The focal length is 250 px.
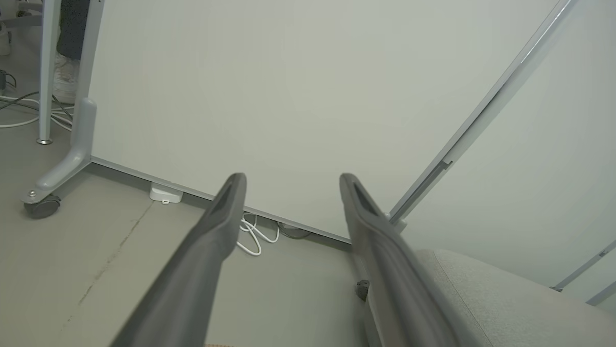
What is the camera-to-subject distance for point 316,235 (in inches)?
41.13

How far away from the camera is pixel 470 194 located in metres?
0.925

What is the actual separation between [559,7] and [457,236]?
0.813m

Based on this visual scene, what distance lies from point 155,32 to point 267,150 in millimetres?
399

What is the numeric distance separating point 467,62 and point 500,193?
544mm

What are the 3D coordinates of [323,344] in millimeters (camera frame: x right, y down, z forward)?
(42, 455, 681)

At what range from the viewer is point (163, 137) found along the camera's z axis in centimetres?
68.8

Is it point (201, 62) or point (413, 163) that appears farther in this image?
point (413, 163)

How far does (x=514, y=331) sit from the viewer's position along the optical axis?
46.9 centimetres

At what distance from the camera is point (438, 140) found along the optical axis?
790 millimetres

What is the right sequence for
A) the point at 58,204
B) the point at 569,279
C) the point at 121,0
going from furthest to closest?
1. the point at 569,279
2. the point at 58,204
3. the point at 121,0

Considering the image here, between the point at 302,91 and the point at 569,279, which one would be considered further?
the point at 569,279

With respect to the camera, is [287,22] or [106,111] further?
[106,111]

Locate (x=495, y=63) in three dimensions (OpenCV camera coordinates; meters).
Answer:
(0.516, -0.304, 0.675)

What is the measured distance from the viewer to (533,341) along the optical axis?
1.510 feet

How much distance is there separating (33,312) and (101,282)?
118 mm

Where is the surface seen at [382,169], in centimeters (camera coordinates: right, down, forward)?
(24.2, -1.3, 82.6)

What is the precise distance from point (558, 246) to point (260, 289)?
137.2 centimetres

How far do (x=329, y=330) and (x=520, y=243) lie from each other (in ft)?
3.150

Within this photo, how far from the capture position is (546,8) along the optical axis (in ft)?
1.993

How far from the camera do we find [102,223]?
637mm

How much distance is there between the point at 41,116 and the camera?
701 mm

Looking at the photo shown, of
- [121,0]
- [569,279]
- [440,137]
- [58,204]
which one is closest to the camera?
[121,0]
